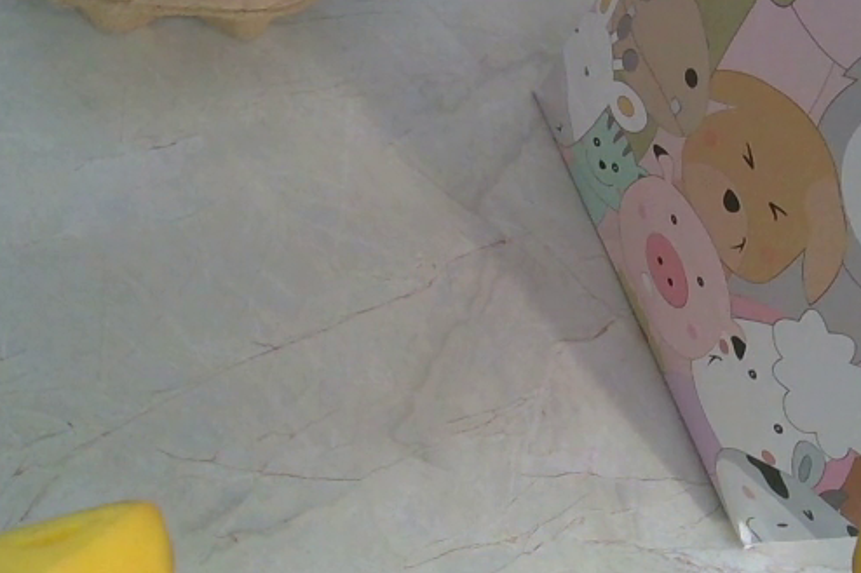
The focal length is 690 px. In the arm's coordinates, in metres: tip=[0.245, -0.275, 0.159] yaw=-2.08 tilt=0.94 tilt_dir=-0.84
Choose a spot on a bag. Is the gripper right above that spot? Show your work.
Bag: pixel (832, 211)
Spot straight below the gripper: (326, 564)
Error right in the picture ≈ 0.106 m
Error up in the picture ≈ 0.087 m
Picture right, in the arm's axes = (cos(yaw), sin(yaw)) = (cos(-2.08), sin(-2.08)) = (-0.487, -0.873)
Picture up, in the arm's axes = (-sin(yaw), cos(yaw)) = (0.873, -0.487)
Move = error right × picture right + error up × picture up = 0.106 × (-0.487, -0.873) + 0.087 × (0.873, -0.487) = (0.024, -0.135) m
Goal = tip + move = (0.245, -0.275) + (0.024, -0.135) = (0.269, -0.410) m
Distance to move = √(0.024² + (-0.135)²) = 0.137 m
Lined up (within 0.02 m)? 0.137 ≥ 0.02, so no
